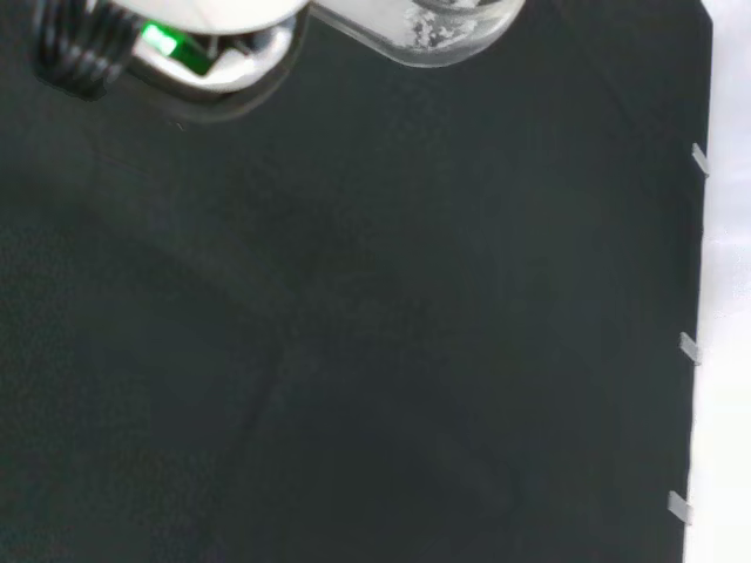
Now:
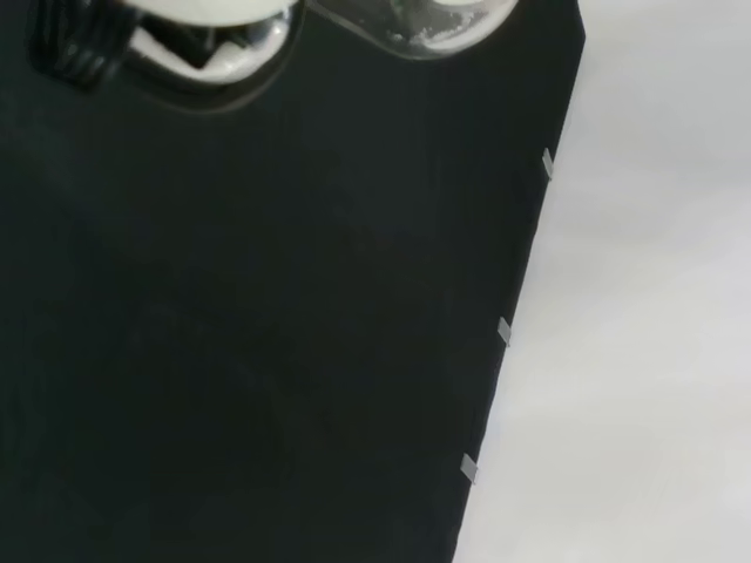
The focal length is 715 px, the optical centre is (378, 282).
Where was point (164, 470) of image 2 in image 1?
[327, 536]
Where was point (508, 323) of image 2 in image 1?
[692, 338]
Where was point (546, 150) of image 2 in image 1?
[695, 146]
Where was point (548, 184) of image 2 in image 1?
[706, 181]
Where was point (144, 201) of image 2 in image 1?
[262, 257]
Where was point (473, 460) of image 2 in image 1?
[682, 498]
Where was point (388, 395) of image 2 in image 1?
[565, 434]
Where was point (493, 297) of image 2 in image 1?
[667, 312]
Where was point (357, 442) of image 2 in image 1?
[538, 489]
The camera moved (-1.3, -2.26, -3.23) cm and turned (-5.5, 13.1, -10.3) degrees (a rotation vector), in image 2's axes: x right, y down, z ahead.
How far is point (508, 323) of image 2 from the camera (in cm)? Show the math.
Same point in image 1: (692, 338)
Lens distortion: small
Corrected for the turn = (692, 338) rotated by (5.5, -13.1, 10.3) degrees = (504, 305)
Shift in y = 305 - 323 = -18 px
Pixels from centre = 305 - 282 = 23 px
Depth = (focal length × move down - pixels from centre × move ahead) / shift = (715 × (-2.26) - 23 × (-3.23)) / (-18) = (-1615.9 - (-74.29)) / (-18) = -1541.61 / (-18) = 85.6 cm
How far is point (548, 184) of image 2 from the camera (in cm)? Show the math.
Same point in image 1: (706, 181)
Lens distortion: small
Corrected for the turn = (706, 181) rotated by (5.5, -13.1, 10.3) degrees = (545, 163)
Shift in y = 163 - 184 = -21 px
Pixels from centre = 163 - 282 = -119 px
Depth = (focal length × move down - pixels from centre × move ahead) / shift = (715 × (-2.26) - (-119) × (-3.23)) / (-21) = (-1615.9 - 384.37) / (-21) = -2000.27 / (-21) = 95.3 cm
